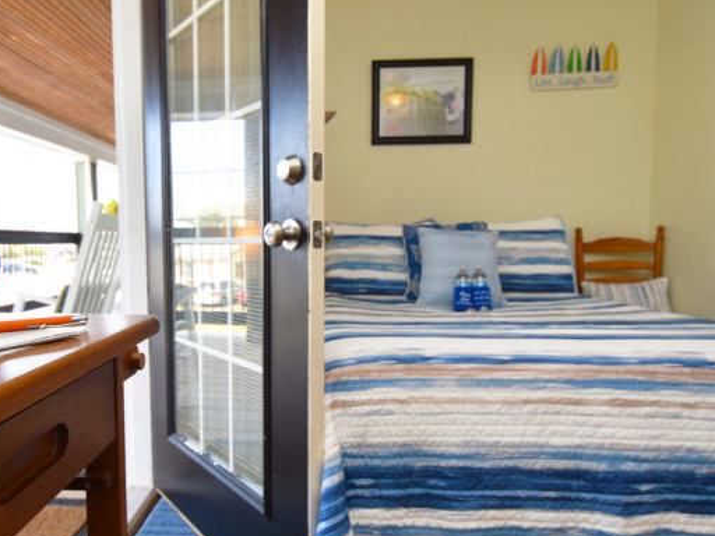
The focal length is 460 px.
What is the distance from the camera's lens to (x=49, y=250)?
5513 millimetres

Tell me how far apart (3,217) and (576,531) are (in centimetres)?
582

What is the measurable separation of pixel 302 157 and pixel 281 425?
2.03ft

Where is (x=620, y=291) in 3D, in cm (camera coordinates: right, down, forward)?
(141, 12, 271)

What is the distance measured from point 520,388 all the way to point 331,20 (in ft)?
7.52

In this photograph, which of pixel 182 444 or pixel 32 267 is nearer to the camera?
pixel 182 444

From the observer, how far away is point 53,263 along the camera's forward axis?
5.61 metres

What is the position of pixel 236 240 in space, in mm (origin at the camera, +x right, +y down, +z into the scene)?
(-337, -76, 1217)

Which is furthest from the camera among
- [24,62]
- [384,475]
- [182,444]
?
[24,62]

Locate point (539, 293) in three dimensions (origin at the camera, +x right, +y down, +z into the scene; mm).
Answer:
(818, 112, 2247)

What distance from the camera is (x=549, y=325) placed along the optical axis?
1.56 meters

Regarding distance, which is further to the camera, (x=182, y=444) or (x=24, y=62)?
(x=24, y=62)

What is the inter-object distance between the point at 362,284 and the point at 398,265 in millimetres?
191

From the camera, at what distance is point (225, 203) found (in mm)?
1244

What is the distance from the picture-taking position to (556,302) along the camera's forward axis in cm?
203

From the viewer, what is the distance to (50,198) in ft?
17.8

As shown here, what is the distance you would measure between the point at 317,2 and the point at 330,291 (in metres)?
1.38

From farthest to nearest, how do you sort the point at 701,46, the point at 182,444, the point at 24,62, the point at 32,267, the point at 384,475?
the point at 32,267 > the point at 24,62 > the point at 701,46 > the point at 182,444 > the point at 384,475

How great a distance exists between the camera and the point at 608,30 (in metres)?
2.72

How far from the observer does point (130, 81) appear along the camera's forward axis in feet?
4.79

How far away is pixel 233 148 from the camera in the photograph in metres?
1.21

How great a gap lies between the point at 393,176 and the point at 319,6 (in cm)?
182

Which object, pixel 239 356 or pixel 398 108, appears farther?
pixel 398 108
